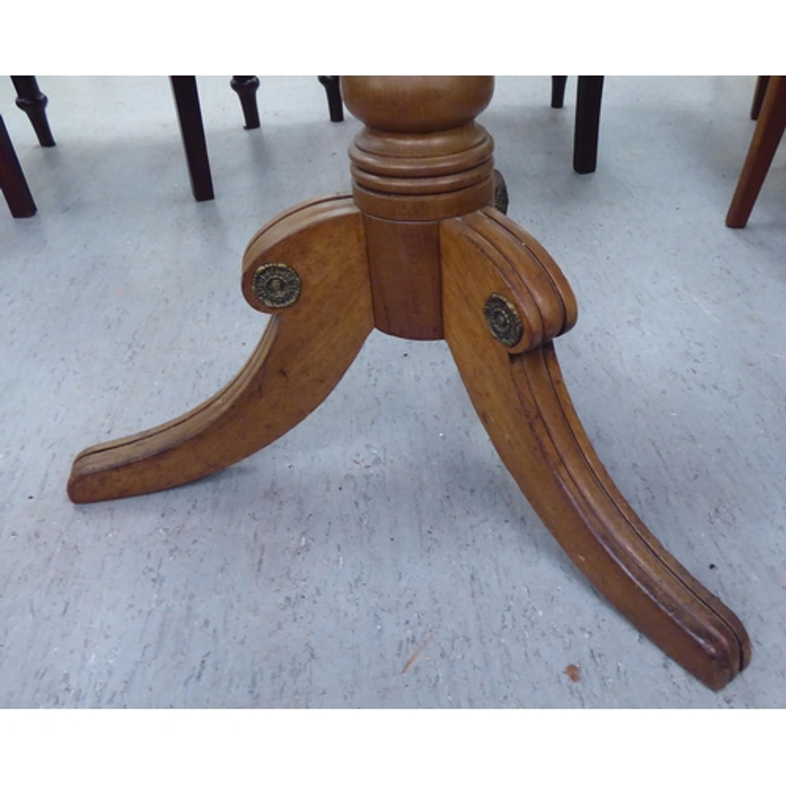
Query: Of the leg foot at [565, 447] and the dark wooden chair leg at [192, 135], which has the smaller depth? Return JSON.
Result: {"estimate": "leg foot"}
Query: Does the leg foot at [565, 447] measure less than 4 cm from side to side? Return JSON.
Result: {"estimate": false}
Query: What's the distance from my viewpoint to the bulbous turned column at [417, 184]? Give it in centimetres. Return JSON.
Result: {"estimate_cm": 102.2}
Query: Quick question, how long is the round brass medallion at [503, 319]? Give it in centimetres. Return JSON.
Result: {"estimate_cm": 4.3}
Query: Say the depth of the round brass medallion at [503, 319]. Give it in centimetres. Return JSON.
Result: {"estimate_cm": 101.3}
